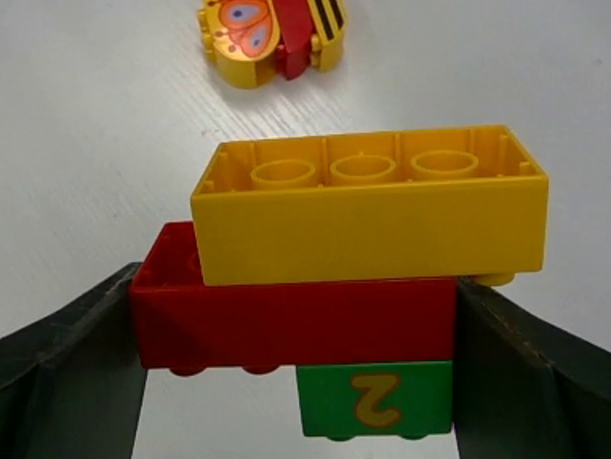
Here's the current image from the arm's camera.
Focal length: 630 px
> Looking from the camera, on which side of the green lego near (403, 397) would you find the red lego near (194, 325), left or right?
Left
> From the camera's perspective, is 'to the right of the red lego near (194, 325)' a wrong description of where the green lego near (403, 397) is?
No
